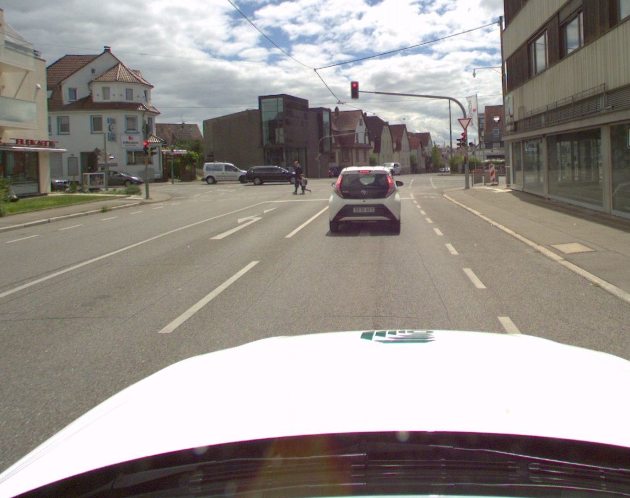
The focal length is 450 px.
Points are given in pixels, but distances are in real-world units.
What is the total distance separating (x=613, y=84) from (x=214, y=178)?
33947 millimetres

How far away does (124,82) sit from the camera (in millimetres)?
46181

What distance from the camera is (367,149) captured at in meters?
76.1

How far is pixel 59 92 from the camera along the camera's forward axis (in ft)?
154

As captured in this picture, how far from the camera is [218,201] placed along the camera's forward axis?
23518mm

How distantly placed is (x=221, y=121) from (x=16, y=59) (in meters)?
36.0

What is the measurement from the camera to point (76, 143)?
47.1 meters

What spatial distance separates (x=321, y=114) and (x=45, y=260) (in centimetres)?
5458

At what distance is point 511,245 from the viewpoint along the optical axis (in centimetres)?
794

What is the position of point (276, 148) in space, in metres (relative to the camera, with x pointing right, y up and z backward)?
(-4.34, 11.83, -53.33)

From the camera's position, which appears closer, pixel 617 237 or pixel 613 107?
pixel 617 237

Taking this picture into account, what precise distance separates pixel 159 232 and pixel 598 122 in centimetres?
1117

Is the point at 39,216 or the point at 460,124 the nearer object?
the point at 39,216

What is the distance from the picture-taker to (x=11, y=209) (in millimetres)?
18702

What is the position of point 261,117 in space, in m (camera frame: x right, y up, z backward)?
(-6.18, 15.32, -52.72)

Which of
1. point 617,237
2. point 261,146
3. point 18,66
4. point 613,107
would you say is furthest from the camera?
point 261,146

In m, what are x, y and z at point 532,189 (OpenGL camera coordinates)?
(8.76, 2.24, -16.70)

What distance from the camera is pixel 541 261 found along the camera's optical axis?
654 cm

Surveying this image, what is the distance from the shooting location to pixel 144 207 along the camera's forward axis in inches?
856

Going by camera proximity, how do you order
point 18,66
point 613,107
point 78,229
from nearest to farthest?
1. point 613,107
2. point 78,229
3. point 18,66

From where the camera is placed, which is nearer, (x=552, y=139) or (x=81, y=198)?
(x=552, y=139)

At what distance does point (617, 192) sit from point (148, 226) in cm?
1242

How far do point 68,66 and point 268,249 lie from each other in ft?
167
